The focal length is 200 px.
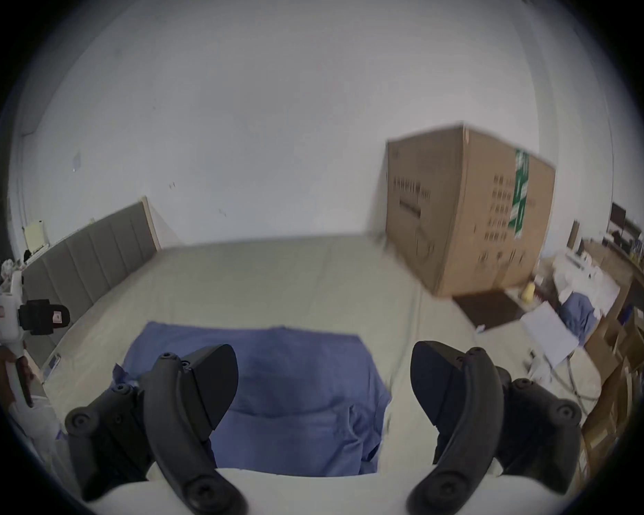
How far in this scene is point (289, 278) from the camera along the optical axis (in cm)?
68.2

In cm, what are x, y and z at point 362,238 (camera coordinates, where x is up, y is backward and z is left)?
(10.3, -101.8, -21.2)

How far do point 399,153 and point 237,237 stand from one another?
3.198 feet

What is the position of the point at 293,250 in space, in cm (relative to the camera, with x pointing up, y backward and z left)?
(3.1, -90.4, 13.2)

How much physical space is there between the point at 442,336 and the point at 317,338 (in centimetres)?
31.0

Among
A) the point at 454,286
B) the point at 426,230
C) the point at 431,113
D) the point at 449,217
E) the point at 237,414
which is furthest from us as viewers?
the point at 431,113

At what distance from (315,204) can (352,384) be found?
88.3cm

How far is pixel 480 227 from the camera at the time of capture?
1.413 ft

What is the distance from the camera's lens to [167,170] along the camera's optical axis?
87.6cm

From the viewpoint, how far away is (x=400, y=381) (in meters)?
0.319

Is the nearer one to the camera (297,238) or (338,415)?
(338,415)

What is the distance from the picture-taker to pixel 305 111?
0.802 m

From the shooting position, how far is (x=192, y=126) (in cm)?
78.1

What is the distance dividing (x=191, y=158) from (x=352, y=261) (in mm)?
1045

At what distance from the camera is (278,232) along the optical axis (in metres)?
1.086

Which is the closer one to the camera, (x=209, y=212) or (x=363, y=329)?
(x=363, y=329)

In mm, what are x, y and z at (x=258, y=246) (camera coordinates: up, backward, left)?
(56, -969, 327)

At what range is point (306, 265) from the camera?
0.766m

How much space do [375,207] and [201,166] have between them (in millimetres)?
1012

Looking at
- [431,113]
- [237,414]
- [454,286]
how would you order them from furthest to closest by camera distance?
[431,113] > [454,286] > [237,414]

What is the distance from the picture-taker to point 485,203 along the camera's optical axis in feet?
1.312

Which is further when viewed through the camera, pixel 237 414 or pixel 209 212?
pixel 209 212

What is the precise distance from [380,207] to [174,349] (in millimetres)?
1093
